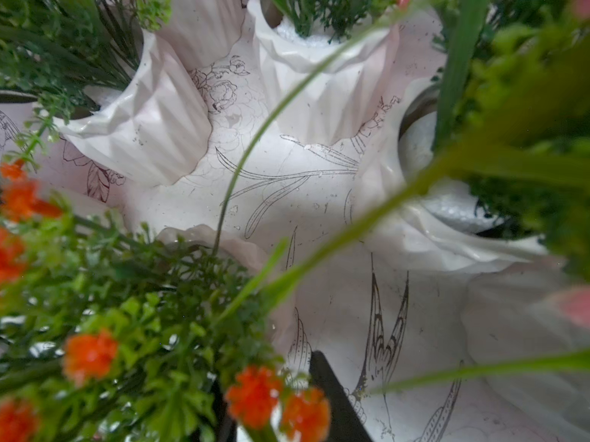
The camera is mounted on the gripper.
Along the gripper's forward direction, how far do the fingertips have left to the white pot at (x=336, y=103)?
(a) 23 centimeters
(b) 11 centimeters
-> (b) 11 centimeters
In the end effector frame, what up/down move lines me up with the white pot at (x=336, y=103)?
(a) 8 centimeters up
(b) 8 centimeters down
-> (a) 8 centimeters up
Does the end effector need a leftward or rightward shift to align with the white pot at (x=336, y=103)?
(a) left
(b) right
-> (b) right
